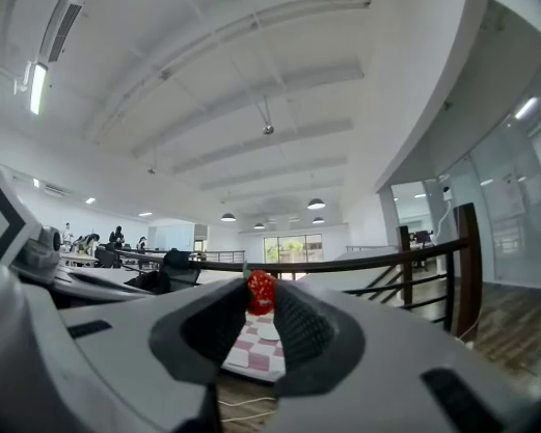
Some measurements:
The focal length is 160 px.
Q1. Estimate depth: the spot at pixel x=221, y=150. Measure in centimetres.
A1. 393.9 centimetres

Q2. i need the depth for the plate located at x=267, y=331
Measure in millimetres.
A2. 681 millimetres

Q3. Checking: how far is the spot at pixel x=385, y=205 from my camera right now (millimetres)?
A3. 3127 millimetres

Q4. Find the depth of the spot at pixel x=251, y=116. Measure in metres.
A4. 2.837 metres

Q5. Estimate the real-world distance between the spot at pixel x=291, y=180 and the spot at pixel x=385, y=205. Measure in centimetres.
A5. 314.6 centimetres

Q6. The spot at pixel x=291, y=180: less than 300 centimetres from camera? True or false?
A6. false

